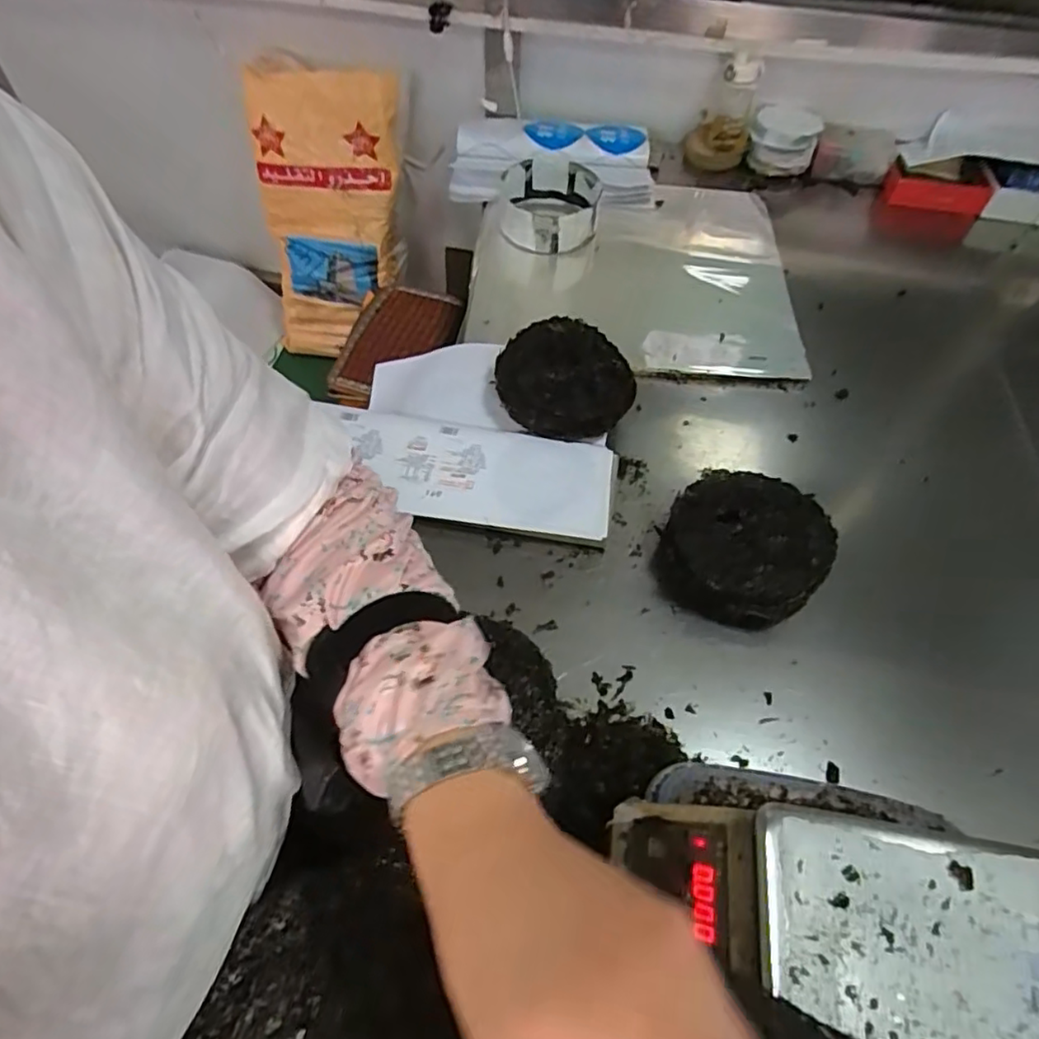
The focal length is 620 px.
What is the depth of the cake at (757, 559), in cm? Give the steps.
Opposite edges: (653, 553), (837, 553)
Actual span ~ 25.6 cm
Apparent span = 837 - 653 = 184 px
Distance = focal length * actual span / apparent span = 620 * 25.6 / 184 = 86.3 cm
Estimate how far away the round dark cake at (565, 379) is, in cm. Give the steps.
Opposite edges: (494, 378), (635, 378)
Actual span ~ 22.3 cm
Apparent span = 635 - 494 = 141 px
Distance = focal length * actual span / apparent span = 620 * 22.3 / 141 = 98.1 cm
